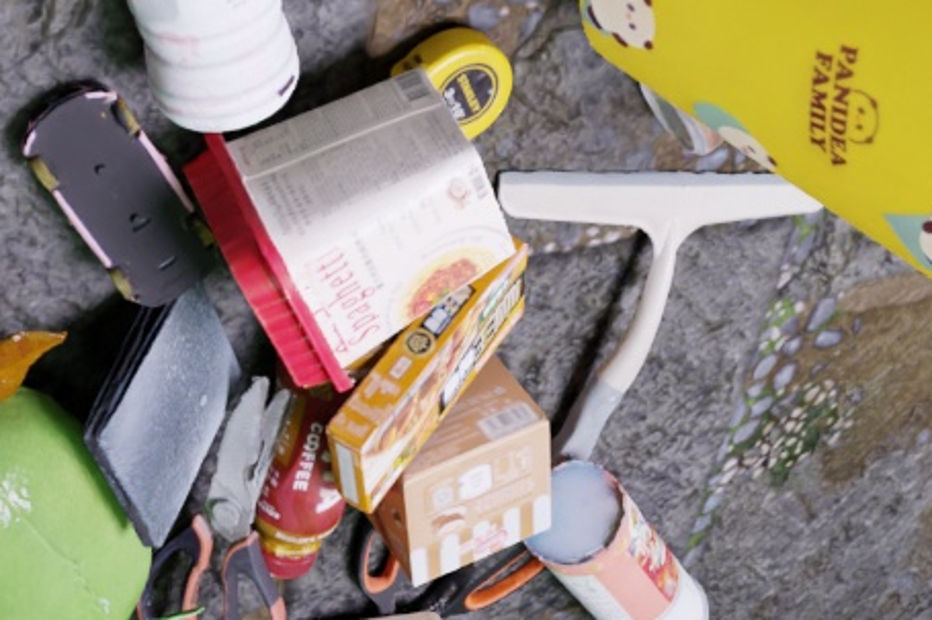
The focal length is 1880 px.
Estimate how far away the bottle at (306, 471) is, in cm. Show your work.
Edges: (333, 388), (284, 581)
Real span: about 11.0 cm
Span in the image = sqrt((333 - 284)^2 + (581 - 388)^2) = 199 px
Depth = focal length * real span / span in the image = 1880 * 11.0 / 199 = 103.9 cm
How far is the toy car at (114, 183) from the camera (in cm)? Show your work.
Edges: (52, 101), (191, 289)
Real span: about 11.0 cm
Span in the image = sqrt((191 - 52)^2 + (289 - 101)^2) = 234 px
Depth = focal length * real span / span in the image = 1880 * 11.0 / 234 = 88.4 cm
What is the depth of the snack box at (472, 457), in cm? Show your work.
Edges: (543, 410), (409, 584)
Real span: about 12.8 cm
Span in the image = sqrt((543 - 409)^2 + (584 - 410)^2) = 220 px
Depth = focal length * real span / span in the image = 1880 * 12.8 / 220 = 109.4 cm
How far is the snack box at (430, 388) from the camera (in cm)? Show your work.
Edges: (523, 243), (337, 486)
Real span: about 16.4 cm
Span in the image = sqrt((523 - 337)^2 + (486 - 243)^2) = 306 px
Depth = focal length * real span / span in the image = 1880 * 16.4 / 306 = 100.8 cm
